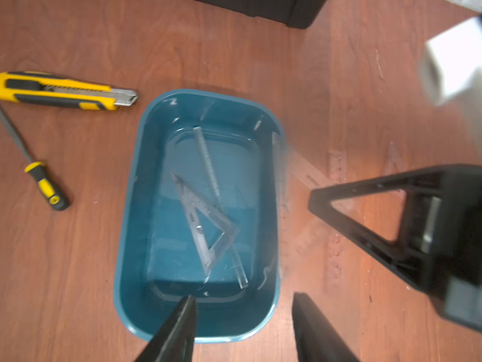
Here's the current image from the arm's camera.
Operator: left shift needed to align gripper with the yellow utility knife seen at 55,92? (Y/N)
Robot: Y
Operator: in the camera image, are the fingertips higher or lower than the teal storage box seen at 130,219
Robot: In the camera image, the fingertips appear lower than the teal storage box seen at 130,219.
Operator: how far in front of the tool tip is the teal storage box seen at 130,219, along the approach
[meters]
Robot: Around 0.107 meters forward.
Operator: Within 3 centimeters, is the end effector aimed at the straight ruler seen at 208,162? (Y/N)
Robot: N
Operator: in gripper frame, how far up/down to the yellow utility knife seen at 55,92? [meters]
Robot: It's 0.069 meters up.
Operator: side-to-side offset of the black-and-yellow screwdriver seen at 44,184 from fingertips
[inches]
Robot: Maybe 9.4 inches left.
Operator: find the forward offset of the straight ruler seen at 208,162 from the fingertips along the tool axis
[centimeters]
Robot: 20.6 centimeters in the pointing direction.
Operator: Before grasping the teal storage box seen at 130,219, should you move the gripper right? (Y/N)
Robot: N
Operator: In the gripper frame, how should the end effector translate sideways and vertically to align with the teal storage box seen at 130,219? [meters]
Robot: Move the gripper 0.120 meters left and 0.037 meters down.
